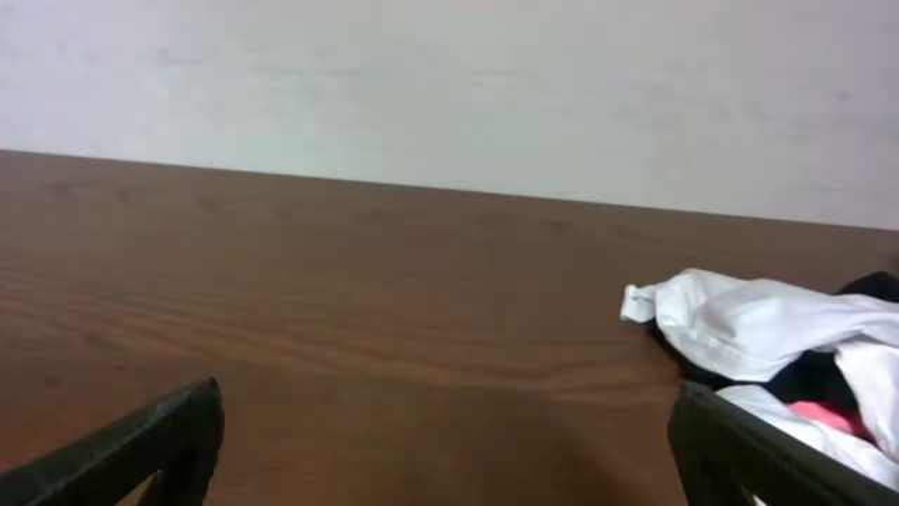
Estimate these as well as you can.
Q1. Say whether the arm needs to shift left or right to align with the thin fabric at [740, 323].
A. left B. right
A1. B

Q2. Align with the white fabric at [850, 450]: left or right?
A. left B. right
A2. B

Q3. Along the tool's pointing axis, how far past the tip is the thin fabric at [740, 323]?
A. 650mm B. 182mm C. 278mm D. 425mm
A3. B

Q4. From where this photo was taken, how far away is the white fabric at [850, 450]?
A. 130mm B. 273mm C. 62mm
A4. B

